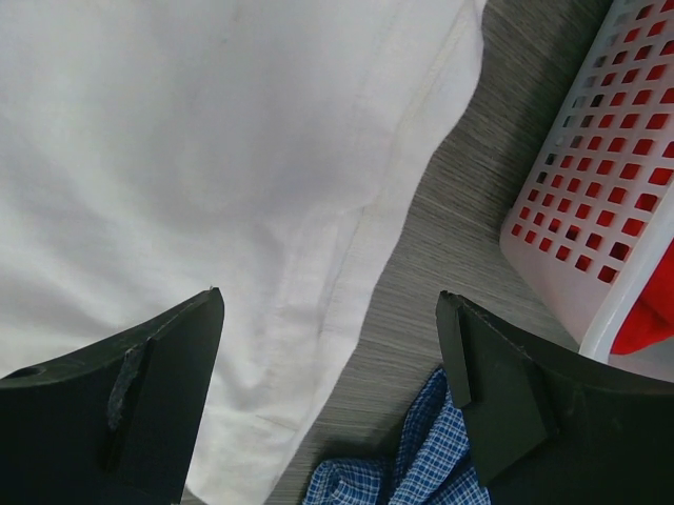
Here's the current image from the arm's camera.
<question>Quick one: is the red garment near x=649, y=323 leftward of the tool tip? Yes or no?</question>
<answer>no</answer>
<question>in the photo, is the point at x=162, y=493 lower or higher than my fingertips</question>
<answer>lower</answer>
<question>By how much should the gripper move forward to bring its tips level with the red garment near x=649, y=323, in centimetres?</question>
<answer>1.7 cm</answer>
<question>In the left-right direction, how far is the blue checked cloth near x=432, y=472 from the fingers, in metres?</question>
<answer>right: 0.066 m</answer>
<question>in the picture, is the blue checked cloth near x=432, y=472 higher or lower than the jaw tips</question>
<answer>lower</answer>
